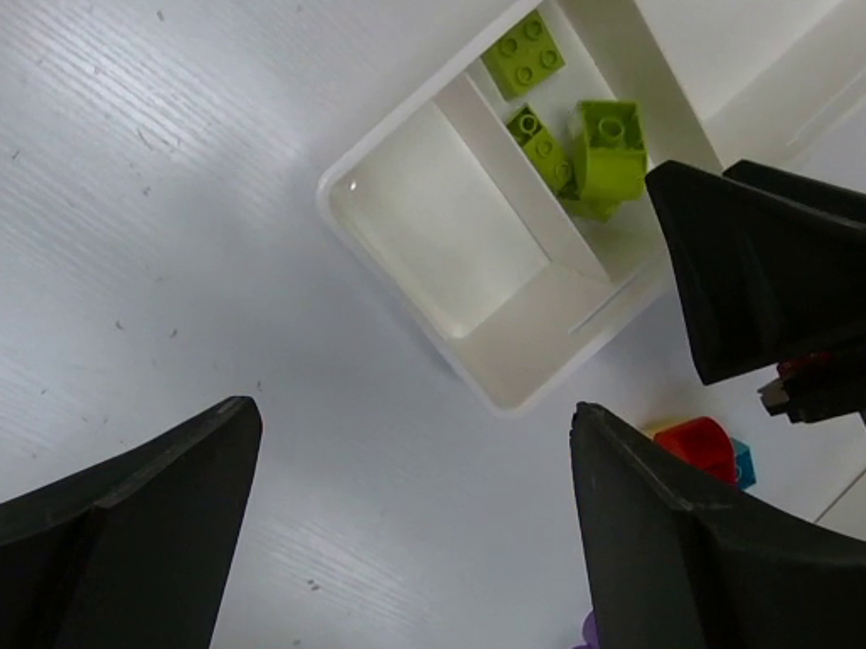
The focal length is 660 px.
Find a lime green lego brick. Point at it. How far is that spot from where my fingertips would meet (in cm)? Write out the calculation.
Where the fingertips would meet: at (406, 415), depth ≈ 14.9 cm
Lime green lego brick: at (524, 56), depth ≈ 33.8 cm
Ahead = object depth - fingertip depth = 33.8 - 14.9 = 18.9 cm
Right of the fingertips ≈ 5.3 cm
Down from the fingertips ≈ -16.3 cm
Straight-line distance = sqrt(ahead^2 + right^2 + down^2) = sqrt(18.9^2 + 5.3^2 + (-16.3)^2) = 25.5 cm
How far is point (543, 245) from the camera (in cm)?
38.3
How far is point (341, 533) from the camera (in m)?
0.399
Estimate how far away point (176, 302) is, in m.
0.339
